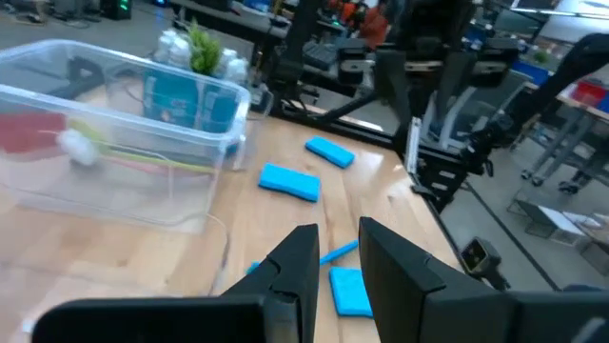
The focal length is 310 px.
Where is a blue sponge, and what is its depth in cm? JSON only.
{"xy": [280, 179], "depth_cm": 52.6}
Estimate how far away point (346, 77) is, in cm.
35.5
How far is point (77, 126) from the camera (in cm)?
28.0
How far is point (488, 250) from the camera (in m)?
0.469
